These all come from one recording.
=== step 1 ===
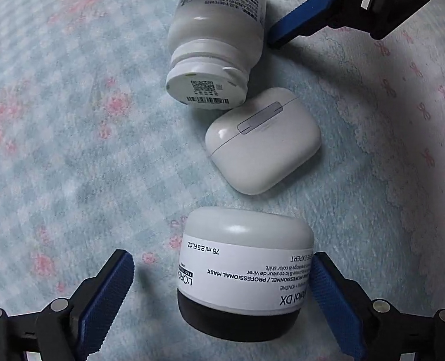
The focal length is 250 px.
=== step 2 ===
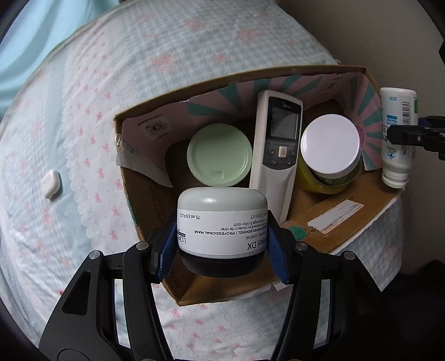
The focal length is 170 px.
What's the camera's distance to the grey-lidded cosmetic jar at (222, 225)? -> 7.9 cm
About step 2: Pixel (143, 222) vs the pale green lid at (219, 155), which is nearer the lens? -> pixel (143, 222)
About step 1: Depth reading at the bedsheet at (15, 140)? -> 12.1 cm
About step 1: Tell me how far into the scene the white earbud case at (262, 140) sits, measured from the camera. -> 12.0 cm
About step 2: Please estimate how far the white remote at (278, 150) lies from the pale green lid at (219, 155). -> 6.2 cm
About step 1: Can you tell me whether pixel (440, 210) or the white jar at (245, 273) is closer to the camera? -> the white jar at (245, 273)
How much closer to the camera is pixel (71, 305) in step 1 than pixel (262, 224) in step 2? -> 2.2 cm
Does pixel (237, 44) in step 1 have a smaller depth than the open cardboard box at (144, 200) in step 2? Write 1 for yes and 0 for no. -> 1
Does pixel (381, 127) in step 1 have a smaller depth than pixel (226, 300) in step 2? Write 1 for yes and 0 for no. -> 0
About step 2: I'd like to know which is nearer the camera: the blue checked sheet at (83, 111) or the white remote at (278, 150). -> the white remote
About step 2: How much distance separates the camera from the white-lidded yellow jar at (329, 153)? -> 14.8 cm
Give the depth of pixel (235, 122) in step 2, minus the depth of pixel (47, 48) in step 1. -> 8.6 cm
